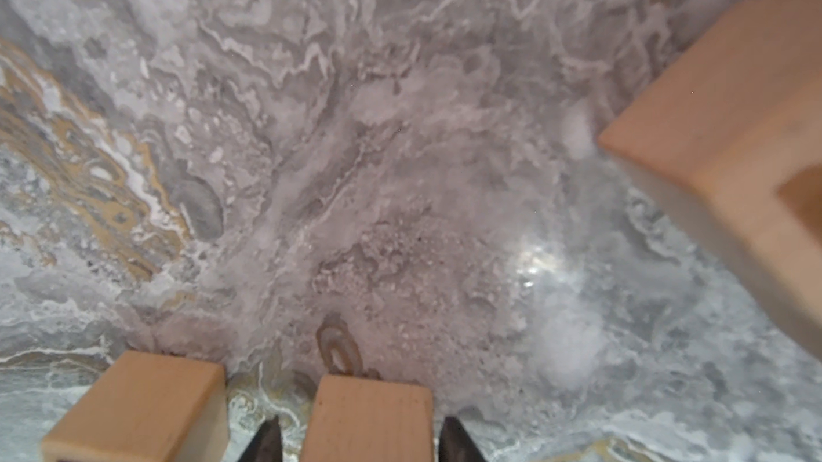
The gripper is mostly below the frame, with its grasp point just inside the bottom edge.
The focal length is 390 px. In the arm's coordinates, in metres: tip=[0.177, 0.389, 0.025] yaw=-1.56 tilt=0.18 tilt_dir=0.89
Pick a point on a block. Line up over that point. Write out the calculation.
Block: pixel (132, 452)
Going straight down, the gripper lands at: (356, 443)
Offset right in the picture ≈ -0.046 m
Offset up in the picture ≈ 0.007 m, ignoring height (the point only appears below the landing spot because of the viewpoint)
Picture right, in the arm's axes = (cos(yaw), sin(yaw)) = (cos(-1.56), sin(-1.56)) = (0.011, -1.000)
Picture up, in the arm's axes = (-sin(yaw), cos(yaw)) = (1.000, 0.011)
Move = offset right * picture right + offset up * picture up = -0.046 * (0.011, -1.000) + 0.007 * (1.000, 0.011) = (0.006, 0.046) m
Target = tip + move = (0.177, 0.389) + (0.006, 0.046) = (0.183, 0.435) m
Length of the move = sqrt(0.006^2 + 0.046^2) = 0.046 m
Lined up to begin with (within 0.02 m)? 0.046 >= 0.02, so no
